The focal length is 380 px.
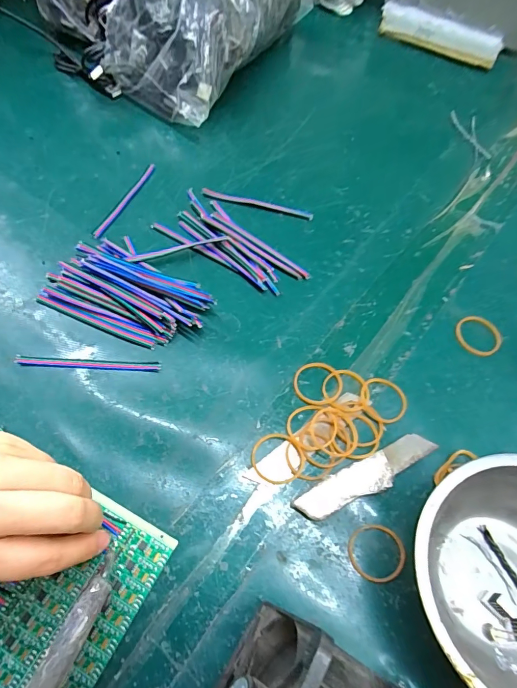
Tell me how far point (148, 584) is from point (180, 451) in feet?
0.257

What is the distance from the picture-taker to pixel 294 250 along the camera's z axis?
337 mm

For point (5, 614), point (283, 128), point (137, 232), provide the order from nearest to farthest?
point (5, 614) < point (137, 232) < point (283, 128)

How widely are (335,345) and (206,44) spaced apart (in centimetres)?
29.2

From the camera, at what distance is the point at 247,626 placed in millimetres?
184

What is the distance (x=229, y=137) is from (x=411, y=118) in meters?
0.192

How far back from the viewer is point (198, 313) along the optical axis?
0.927 feet

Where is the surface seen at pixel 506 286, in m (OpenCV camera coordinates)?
(0.198, -0.039, 0.339)

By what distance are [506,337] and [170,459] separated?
26.7 centimetres

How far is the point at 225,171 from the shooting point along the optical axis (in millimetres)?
380

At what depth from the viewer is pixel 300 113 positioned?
442mm

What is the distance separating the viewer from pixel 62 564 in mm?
157

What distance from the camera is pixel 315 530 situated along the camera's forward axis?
215 mm

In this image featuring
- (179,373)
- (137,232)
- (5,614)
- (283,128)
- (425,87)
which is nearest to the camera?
(5,614)

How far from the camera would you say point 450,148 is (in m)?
0.431

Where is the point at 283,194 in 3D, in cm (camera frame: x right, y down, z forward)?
(2.0, -12.6, 37.3)

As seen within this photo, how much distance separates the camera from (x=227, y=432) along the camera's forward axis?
0.240m

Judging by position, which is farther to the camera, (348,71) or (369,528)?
(348,71)

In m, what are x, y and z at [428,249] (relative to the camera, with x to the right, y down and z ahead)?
(0.141, -0.071, 0.353)

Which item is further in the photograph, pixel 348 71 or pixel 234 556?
pixel 348 71

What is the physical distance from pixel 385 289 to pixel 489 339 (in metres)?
0.085

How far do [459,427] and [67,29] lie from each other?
0.543m
